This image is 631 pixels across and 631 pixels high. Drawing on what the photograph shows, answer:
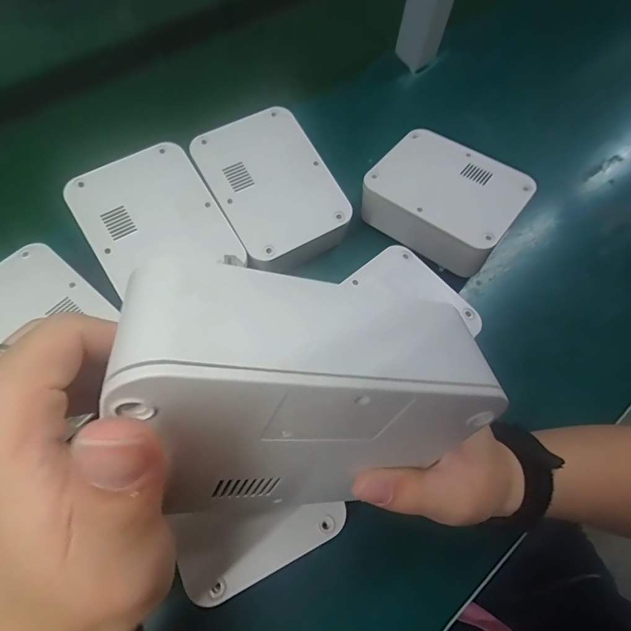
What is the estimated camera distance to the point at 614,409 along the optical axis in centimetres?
35.9

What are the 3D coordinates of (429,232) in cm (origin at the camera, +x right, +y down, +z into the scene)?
(9.7, -7.1, 33.0)

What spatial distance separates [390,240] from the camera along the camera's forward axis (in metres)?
0.37

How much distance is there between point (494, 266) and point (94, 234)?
0.35 meters

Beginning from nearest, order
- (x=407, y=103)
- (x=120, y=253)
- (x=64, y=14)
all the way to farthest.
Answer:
1. (x=120, y=253)
2. (x=407, y=103)
3. (x=64, y=14)

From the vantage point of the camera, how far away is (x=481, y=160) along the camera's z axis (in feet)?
1.15

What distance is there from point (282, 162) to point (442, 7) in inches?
10.43

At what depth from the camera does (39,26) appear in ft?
1.84

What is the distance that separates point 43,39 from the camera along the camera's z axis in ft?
1.88

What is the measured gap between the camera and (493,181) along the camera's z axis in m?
0.34

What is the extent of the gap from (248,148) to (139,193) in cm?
9.8

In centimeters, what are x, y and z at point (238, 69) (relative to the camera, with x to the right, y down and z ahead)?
(-14.9, -47.7, 74.7)

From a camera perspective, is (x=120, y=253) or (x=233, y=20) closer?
(x=120, y=253)

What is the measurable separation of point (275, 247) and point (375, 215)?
108 mm

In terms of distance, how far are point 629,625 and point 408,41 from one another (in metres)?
0.66

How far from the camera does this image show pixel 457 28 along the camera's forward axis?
1.00 meters

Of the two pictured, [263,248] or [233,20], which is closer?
[263,248]

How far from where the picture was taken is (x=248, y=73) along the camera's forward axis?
29.44 inches

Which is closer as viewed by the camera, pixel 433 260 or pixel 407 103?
pixel 433 260

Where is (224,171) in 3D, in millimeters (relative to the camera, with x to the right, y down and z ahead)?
(-76, -120, 323)

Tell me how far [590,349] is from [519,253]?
10.9 centimetres

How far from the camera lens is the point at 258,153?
1.085 feet

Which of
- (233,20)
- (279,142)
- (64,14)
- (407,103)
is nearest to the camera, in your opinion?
(279,142)
